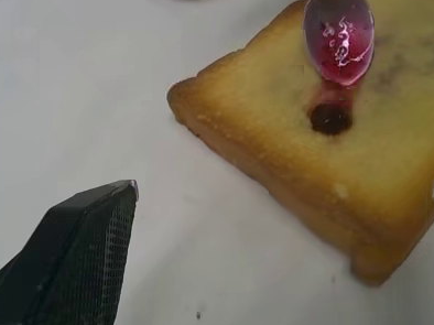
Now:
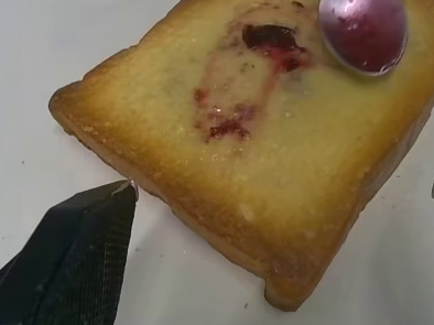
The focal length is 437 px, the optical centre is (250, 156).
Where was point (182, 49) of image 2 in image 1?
[284, 51]
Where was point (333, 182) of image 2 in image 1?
[421, 171]
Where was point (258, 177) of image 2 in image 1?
[351, 163]
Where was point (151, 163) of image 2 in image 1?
[256, 146]
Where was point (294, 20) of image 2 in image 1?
[387, 29]
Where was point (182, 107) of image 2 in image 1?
[284, 101]
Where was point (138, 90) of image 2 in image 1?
[245, 85]
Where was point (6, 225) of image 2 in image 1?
hidden
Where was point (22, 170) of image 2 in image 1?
[141, 149]
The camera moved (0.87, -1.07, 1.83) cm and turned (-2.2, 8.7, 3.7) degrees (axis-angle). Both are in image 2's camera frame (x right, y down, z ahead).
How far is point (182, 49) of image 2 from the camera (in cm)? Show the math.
Match in image 1: (284, 51)
Lens distortion: small
Corrected for the turn = (284, 51) rotated by (2.2, -8.7, -3.7) degrees = (210, 33)
Parallax in x = 210 - 182 = 28 px
Pixels from centre = 210 - 250 = -40 px
Depth = (focal length * move right - pixels from centre * move ahead) / parallax = (437 * 0.87 - (-40) * 1.83) / 28 = (380.19 - (-73.2)) / 28 = 453.39 / 28 = 16.2 cm
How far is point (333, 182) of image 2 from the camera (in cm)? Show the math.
Match in image 1: (421, 171)
Lens distortion: small
Corrected for the turn = (421, 171) rotated by (2.2, -8.7, -3.7) degrees = (348, 145)
Parallax in y = 145 - 182 = -37 px
Pixels from centre = 145 - 156 = -11 px
Depth = (focal length * move down - pixels from centre * move ahead) / parallax = (437 * (-1.07) - (-11) * 1.83) / (-37) = (-467.59 - (-20.13)) / (-37) = -447.46 / (-37) = 12.1 cm
